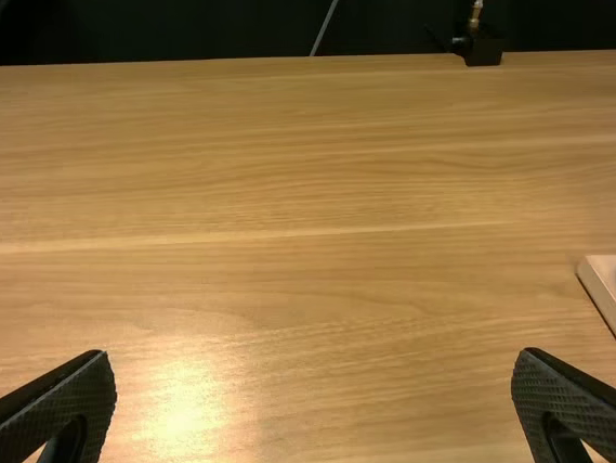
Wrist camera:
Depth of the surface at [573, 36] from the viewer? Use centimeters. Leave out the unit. 63.0
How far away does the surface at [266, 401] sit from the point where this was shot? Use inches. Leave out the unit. 8.6
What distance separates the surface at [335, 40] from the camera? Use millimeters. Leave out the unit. 594
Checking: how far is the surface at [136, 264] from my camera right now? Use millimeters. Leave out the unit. 291
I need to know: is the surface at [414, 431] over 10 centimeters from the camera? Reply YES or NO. YES
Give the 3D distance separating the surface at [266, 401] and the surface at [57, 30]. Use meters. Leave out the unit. 0.583
